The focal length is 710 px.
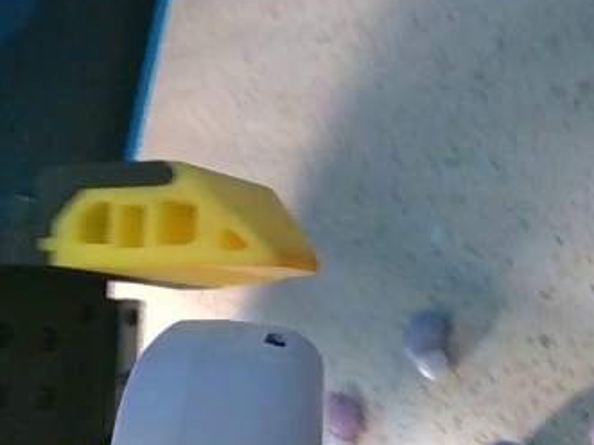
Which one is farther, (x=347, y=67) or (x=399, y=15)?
(x=347, y=67)

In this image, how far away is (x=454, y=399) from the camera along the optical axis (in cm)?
29.1

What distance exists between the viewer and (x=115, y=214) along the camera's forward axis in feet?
0.539

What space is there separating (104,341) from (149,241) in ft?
0.197

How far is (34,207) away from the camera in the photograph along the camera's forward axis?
0.173 m

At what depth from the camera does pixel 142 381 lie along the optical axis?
0.282 feet

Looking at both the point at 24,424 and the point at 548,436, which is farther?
the point at 548,436

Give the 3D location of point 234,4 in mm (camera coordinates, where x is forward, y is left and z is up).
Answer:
(559, 51, 173)

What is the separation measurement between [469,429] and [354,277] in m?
0.104

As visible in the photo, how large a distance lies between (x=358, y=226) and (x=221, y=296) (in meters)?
0.155

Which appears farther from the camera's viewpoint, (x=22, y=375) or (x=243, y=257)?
(x=22, y=375)

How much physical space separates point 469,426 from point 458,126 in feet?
0.416

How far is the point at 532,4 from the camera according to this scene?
0.295 metres

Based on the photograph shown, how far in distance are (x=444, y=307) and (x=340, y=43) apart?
0.180m

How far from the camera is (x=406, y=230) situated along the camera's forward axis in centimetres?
33.6

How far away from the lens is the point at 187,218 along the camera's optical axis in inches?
6.37

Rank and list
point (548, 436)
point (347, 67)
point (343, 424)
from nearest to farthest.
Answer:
point (548, 436)
point (343, 424)
point (347, 67)

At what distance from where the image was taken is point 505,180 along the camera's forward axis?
29.1cm

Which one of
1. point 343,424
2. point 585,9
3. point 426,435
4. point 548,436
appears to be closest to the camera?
point 548,436

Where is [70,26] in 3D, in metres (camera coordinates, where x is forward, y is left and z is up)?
(0.724, 0.240, 0.208)

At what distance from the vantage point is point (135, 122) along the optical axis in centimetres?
77.5

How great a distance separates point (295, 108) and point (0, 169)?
40.4 cm

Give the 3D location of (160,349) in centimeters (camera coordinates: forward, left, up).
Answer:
(9.1, 1.8, -1.7)
